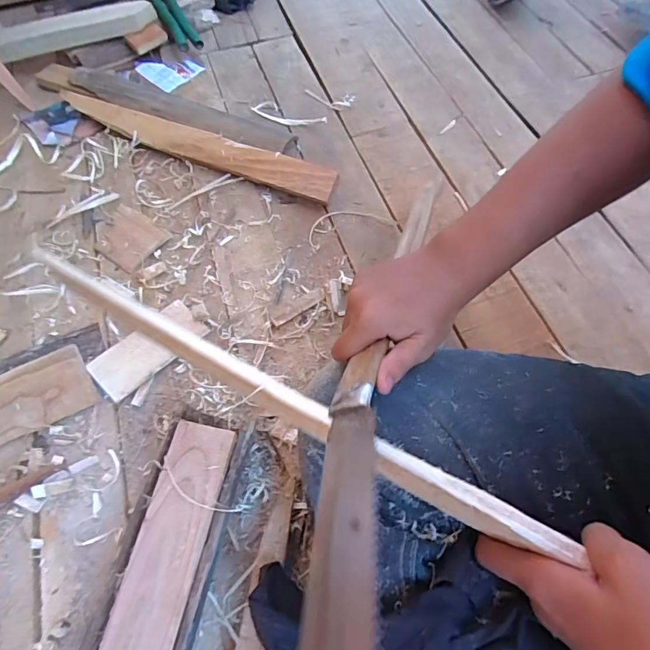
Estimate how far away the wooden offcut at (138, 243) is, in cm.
65.4
